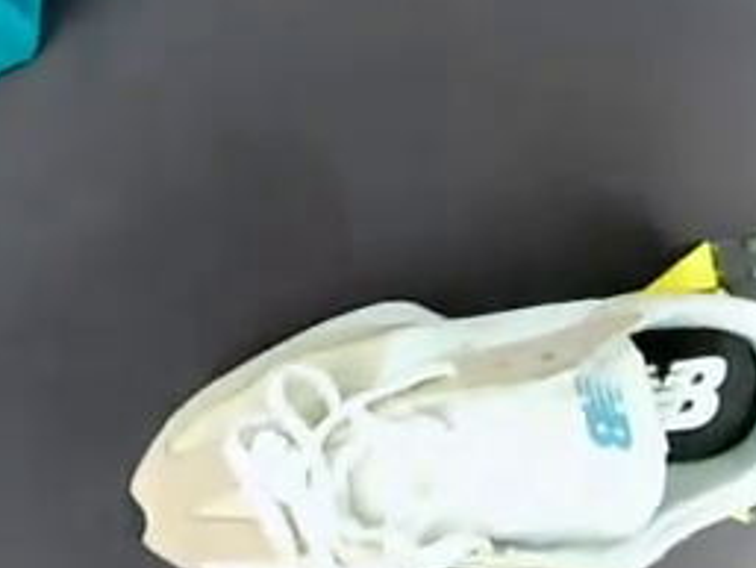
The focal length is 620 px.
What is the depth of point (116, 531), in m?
0.287
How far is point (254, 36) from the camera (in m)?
0.270
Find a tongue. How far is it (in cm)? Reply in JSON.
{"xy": [548, 460], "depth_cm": 19.1}
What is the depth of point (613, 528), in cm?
19.2
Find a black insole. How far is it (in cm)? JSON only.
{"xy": [704, 372], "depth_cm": 24.8}
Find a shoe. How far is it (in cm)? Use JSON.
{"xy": [419, 451], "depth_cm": 19.3}
